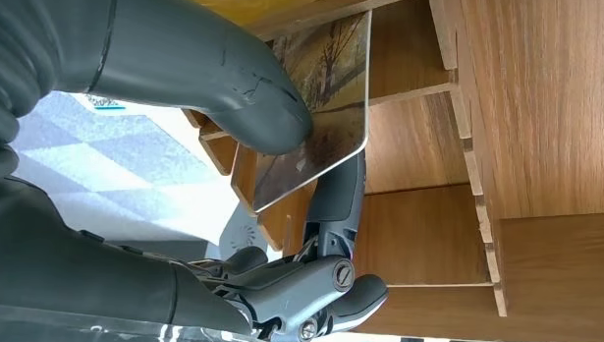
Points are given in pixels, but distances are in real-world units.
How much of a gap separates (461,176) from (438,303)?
0.208ft

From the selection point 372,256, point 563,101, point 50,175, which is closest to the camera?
point 563,101

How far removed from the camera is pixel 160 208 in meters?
2.78

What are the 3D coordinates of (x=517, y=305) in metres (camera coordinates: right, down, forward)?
(0.099, 0.062, 0.190)

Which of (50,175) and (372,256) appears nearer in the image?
(372,256)

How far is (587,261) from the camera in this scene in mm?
186

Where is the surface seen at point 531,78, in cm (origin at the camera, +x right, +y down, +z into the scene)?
(9.0, -3.6, 16.3)

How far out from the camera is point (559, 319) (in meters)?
0.18

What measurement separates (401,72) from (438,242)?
0.10 metres

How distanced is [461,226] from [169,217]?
2.92 meters

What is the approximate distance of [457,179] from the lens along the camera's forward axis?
0.20 m

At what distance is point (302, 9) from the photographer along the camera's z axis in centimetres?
12.9

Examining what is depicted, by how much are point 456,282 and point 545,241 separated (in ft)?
0.17

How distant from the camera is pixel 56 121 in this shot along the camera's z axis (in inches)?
76.36

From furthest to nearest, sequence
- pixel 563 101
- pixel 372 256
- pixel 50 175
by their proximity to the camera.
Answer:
pixel 50 175 > pixel 372 256 > pixel 563 101

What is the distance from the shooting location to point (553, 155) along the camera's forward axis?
18.1 centimetres

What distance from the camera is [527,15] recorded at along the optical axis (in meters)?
0.15

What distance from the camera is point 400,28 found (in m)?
0.14

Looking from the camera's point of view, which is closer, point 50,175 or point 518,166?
point 518,166

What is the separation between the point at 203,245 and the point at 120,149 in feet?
4.62

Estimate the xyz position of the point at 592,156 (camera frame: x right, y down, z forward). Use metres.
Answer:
(0.124, -0.006, 0.176)

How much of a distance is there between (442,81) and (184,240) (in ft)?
11.38
